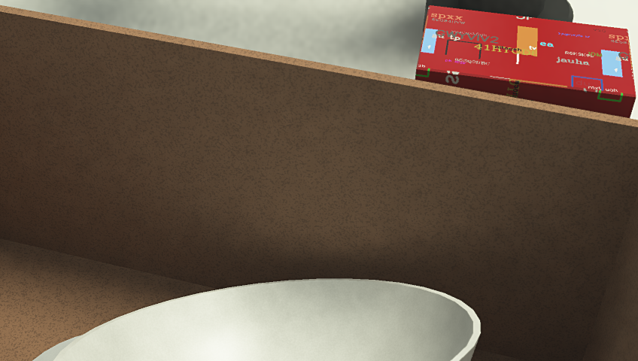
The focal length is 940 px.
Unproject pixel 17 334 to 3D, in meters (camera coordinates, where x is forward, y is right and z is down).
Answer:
(0.524, -0.169, 0.086)

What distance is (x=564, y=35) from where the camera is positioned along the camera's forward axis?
461 mm

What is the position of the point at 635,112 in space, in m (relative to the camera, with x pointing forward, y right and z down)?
(0.709, 0.239, -0.052)

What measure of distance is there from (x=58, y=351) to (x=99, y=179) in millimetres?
98

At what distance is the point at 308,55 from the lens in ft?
2.480

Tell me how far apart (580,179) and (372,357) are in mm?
134

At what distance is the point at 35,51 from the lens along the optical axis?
1.564ft

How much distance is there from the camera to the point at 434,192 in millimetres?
463

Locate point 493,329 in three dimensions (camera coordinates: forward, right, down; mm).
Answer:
(511, 95, 81)

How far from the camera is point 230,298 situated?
1.622 ft

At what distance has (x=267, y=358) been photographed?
0.483 meters

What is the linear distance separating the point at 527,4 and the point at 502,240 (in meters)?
0.313

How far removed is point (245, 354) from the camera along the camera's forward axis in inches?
19.04

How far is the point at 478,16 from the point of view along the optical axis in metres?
0.473

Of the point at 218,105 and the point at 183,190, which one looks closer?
the point at 218,105

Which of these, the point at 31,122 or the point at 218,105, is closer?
the point at 218,105

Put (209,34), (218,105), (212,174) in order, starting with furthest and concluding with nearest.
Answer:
(209,34) > (212,174) > (218,105)

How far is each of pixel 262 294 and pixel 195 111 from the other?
0.104m

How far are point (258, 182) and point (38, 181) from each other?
13.8 cm

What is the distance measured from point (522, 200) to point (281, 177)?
4.84 inches

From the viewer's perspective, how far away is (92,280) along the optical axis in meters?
0.556

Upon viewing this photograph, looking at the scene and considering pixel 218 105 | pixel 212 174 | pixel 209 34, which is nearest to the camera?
pixel 218 105
